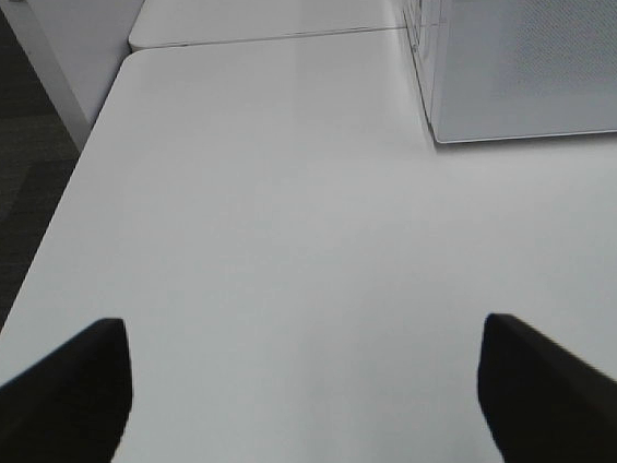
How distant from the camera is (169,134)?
57.4 cm

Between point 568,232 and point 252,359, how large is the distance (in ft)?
0.870

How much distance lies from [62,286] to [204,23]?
1.415ft

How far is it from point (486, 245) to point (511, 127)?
0.116 m

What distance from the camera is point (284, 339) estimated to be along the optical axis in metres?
0.399

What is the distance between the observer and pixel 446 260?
0.429 meters

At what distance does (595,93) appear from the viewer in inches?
17.60

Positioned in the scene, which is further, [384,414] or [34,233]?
[34,233]

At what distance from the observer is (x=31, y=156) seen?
1600 mm

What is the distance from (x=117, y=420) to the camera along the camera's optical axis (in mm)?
113

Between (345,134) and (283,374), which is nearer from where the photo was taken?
(283,374)

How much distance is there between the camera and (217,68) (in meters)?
0.649

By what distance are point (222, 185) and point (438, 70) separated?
0.728ft

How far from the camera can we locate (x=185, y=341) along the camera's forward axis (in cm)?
40.6

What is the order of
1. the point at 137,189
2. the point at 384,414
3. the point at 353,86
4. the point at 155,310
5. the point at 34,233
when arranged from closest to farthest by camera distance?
1. the point at 384,414
2. the point at 155,310
3. the point at 137,189
4. the point at 353,86
5. the point at 34,233

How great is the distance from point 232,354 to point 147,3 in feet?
1.969

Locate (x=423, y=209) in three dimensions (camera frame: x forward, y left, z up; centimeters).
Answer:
(46.7, -9.9, 1.9)

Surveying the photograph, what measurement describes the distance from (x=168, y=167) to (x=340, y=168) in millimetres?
173

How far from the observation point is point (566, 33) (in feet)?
1.327

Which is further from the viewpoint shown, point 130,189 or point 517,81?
point 130,189

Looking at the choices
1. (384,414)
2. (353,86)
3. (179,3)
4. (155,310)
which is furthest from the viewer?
(179,3)

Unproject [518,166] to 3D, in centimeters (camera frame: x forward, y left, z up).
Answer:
(48.5, -18.8, 5.8)

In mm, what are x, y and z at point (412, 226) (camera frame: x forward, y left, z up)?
(456, -88, 4)
